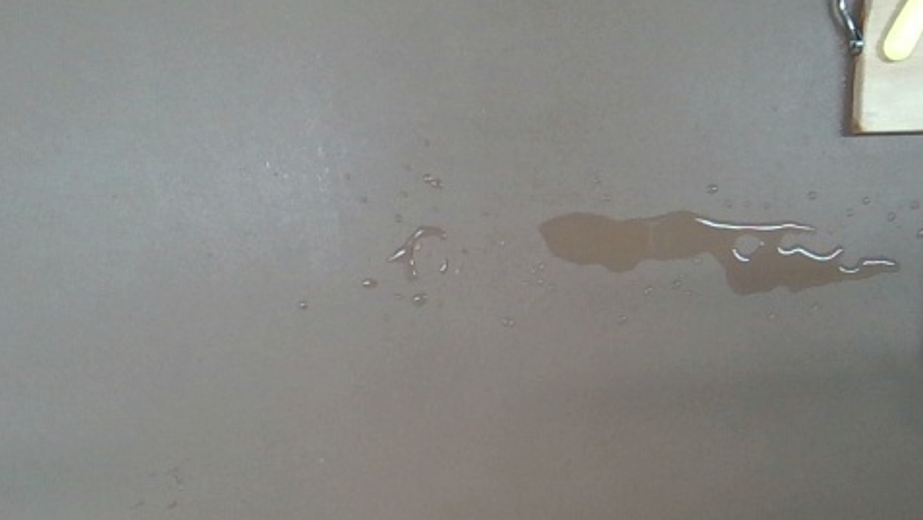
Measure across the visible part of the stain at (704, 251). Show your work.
Real size ≈ 28.5 cm
Edge pixels: (542, 235), (894, 270)
Size in pixels = √((894 - 542)² + (270 - 235)²) = 354 px
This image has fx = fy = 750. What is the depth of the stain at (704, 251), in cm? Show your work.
Depth = focal length · real size / size in pixels = 750 · 28.5 / 354 = 60.4 cm
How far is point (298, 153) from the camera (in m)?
0.591
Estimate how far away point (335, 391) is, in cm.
62.9
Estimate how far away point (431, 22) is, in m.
0.568
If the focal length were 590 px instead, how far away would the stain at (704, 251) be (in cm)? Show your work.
Depth = focal length · real size / size in pixels = 590 · 28.5 / 354 = 47.5 cm
